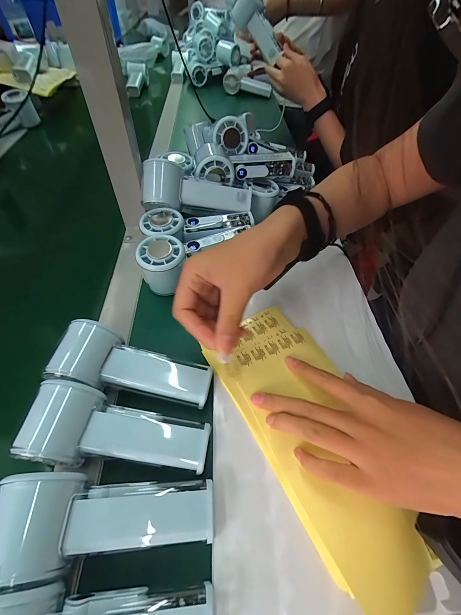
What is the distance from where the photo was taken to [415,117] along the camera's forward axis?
0.567m

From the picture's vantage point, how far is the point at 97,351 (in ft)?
0.861

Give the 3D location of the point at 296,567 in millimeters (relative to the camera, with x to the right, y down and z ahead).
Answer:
(48, 189, 199)

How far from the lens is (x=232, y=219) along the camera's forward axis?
0.389 meters

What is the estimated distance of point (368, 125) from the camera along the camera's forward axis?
0.582m

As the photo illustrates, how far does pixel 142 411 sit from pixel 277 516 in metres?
0.140

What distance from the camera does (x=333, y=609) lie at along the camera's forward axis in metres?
0.188

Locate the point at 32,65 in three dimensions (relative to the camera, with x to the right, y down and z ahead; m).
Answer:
(-0.508, -0.621, 0.702)

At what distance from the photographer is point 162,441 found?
23.3 cm

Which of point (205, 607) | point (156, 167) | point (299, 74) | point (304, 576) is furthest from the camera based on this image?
point (299, 74)

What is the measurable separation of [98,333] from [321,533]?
0.251 m

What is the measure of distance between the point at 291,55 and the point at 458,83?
1.575 feet

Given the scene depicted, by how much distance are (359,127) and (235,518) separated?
2.346 ft

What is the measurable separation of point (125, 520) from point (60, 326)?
764mm

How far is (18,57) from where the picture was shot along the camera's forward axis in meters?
0.671

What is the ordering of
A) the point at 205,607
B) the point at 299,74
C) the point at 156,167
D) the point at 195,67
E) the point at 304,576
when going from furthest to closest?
1. the point at 195,67
2. the point at 299,74
3. the point at 156,167
4. the point at 304,576
5. the point at 205,607

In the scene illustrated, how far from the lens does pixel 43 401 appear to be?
22.4 cm

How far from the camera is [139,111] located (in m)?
0.817

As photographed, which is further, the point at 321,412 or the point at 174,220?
the point at 174,220

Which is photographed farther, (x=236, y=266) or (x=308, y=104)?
(x=308, y=104)

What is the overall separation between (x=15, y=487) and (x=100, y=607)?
0.093 metres

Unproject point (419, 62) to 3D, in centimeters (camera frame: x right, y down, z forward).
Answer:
(35.4, -46.0, 51.2)
